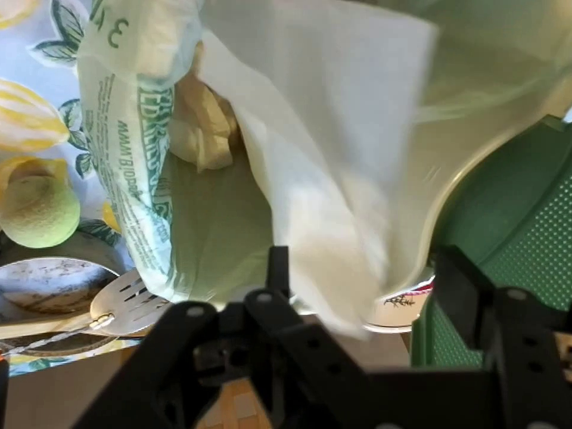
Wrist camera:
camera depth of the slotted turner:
47 cm
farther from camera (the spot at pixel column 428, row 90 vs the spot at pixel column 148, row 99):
The spot at pixel column 428, row 90
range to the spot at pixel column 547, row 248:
23 cm
